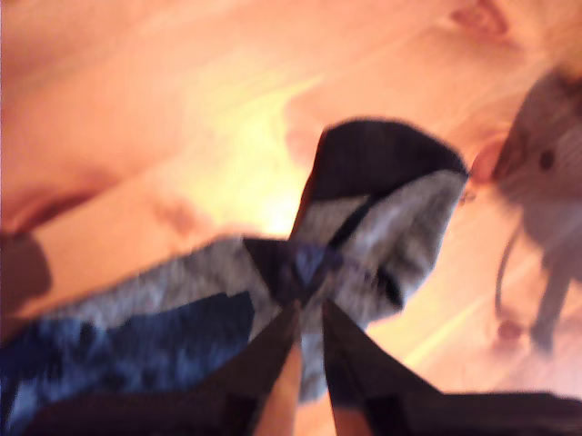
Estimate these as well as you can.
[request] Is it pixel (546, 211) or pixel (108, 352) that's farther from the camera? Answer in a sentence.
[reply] I'd go with pixel (546, 211).
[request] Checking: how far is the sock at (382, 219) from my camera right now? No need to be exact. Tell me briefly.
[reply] Roughly 180 mm from the viewpoint.
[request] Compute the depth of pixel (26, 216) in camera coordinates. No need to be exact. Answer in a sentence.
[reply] The camera is 160 mm from pixel (26, 216).
